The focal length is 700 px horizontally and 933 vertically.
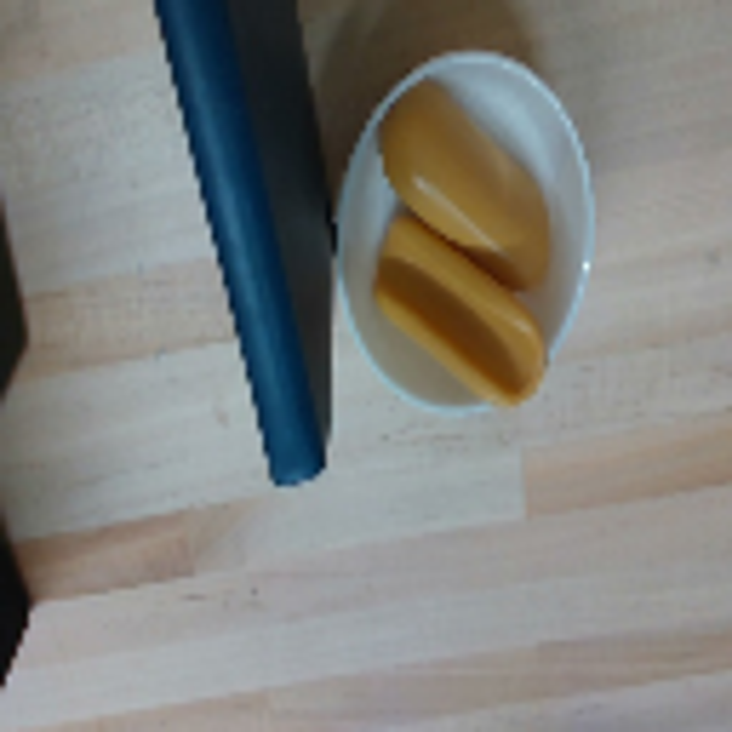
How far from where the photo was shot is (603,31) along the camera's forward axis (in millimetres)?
319

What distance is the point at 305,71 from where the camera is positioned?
0.318 metres

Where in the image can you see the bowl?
(569, 203)

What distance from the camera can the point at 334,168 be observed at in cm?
34.2

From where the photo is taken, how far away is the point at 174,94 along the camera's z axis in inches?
13.47
